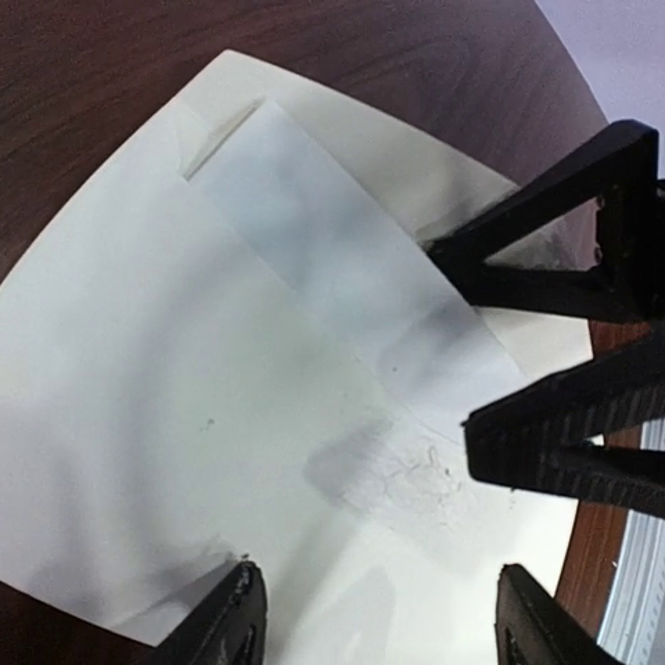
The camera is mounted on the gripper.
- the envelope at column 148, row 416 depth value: 3.5 inches
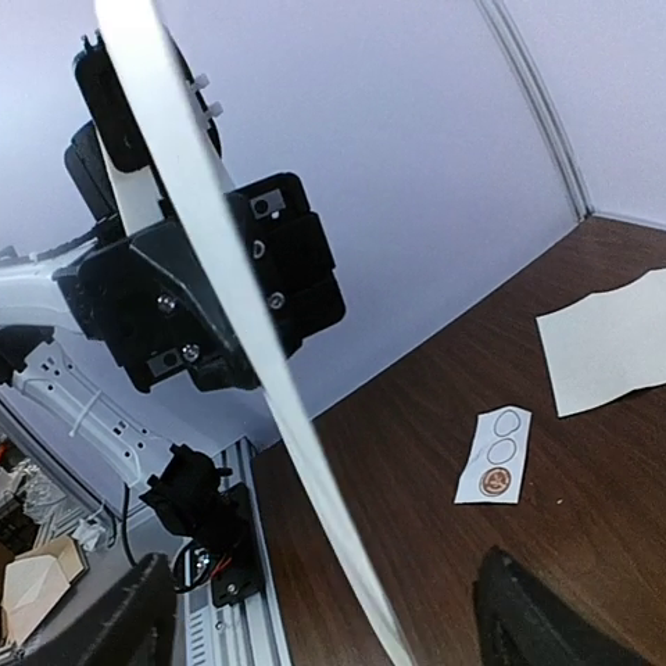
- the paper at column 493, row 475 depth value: 16.8 inches
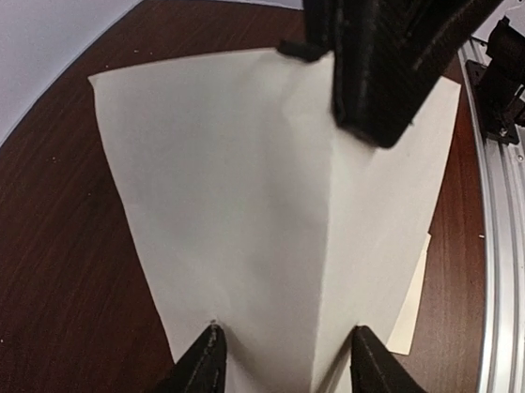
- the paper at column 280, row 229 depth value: 2.5 inches
